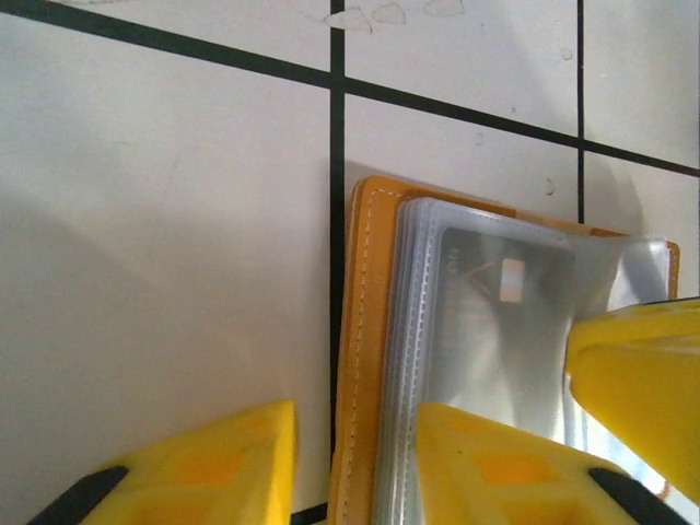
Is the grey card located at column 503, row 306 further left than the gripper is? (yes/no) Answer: no
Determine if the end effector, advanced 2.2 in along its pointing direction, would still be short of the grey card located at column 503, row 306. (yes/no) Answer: no
